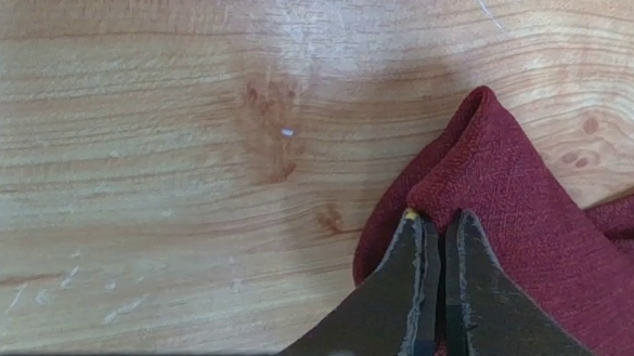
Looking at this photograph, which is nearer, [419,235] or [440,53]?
[419,235]

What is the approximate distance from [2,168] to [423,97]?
0.285 ft

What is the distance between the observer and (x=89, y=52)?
13.7cm

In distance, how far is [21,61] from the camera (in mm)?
134

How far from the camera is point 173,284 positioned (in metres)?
0.165

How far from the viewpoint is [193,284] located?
166 millimetres

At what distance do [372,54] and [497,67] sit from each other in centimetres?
3.5

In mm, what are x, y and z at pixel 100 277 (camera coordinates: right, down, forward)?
(-44, 20, 158)

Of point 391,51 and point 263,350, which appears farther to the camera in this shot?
point 263,350

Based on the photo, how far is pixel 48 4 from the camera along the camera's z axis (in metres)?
0.131

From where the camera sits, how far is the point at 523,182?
17.5cm

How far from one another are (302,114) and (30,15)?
0.055 metres

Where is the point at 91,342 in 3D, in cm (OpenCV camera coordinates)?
(-4.7, 3.5, 16.4)

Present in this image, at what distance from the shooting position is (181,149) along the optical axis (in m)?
0.151

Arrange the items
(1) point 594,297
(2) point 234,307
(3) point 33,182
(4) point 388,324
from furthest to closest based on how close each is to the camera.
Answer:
(1) point 594,297, (2) point 234,307, (3) point 33,182, (4) point 388,324

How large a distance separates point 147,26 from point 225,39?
0.58 inches

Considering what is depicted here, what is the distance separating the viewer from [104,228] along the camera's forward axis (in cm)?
15.3

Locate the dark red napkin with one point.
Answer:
(558, 229)
